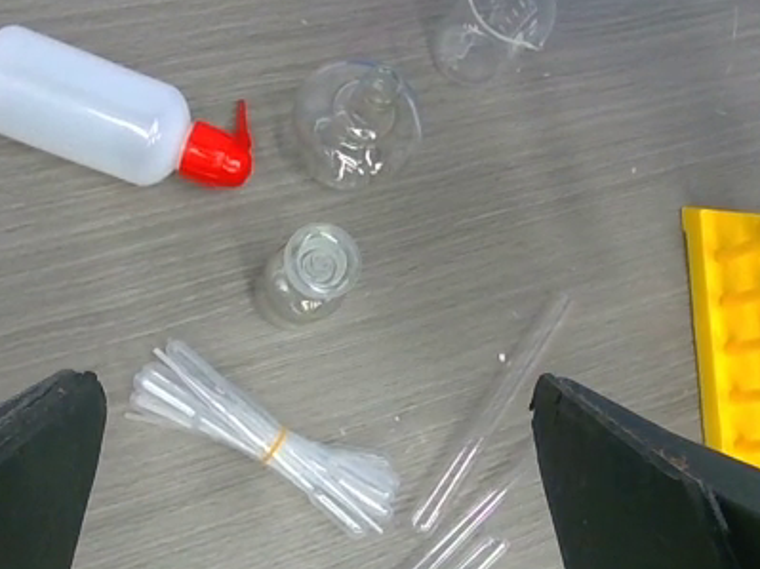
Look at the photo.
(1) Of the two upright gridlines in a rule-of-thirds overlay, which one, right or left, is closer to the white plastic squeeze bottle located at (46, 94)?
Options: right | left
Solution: left
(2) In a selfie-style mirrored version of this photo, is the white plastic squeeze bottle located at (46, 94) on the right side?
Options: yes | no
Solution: yes
